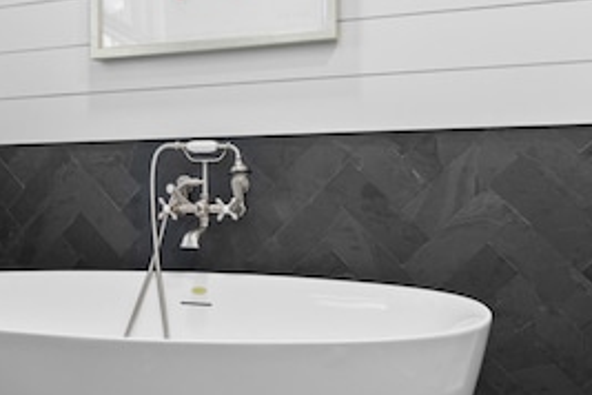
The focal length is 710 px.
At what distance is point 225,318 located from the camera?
205cm

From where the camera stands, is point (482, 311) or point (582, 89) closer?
point (482, 311)

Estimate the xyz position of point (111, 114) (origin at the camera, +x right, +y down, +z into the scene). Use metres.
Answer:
(-0.62, -0.28, 2.33)

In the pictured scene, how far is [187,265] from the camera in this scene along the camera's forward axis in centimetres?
226

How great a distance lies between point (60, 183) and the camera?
7.79 feet

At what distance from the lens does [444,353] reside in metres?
1.24

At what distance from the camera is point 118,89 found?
233 centimetres

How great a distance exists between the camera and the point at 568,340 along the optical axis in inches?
76.9

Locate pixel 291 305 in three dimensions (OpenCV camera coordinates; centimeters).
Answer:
(-2, 30, 198)

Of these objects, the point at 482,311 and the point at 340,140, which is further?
the point at 340,140

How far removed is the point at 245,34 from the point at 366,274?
82 centimetres

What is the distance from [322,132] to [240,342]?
1.07 metres

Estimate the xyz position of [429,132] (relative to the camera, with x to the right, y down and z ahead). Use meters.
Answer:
(0.36, -0.18, 2.05)

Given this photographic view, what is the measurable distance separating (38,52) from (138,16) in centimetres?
42

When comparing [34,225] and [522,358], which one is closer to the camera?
[522,358]

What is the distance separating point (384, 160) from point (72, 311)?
40.7 inches

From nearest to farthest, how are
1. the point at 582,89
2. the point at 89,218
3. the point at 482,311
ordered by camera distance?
the point at 482,311, the point at 582,89, the point at 89,218

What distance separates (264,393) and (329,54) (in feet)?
4.04

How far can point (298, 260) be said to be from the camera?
2.16 metres

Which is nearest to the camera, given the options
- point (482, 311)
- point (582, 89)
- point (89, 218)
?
point (482, 311)

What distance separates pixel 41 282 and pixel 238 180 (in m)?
0.68

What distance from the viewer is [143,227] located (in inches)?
90.1

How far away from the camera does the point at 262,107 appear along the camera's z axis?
219 cm
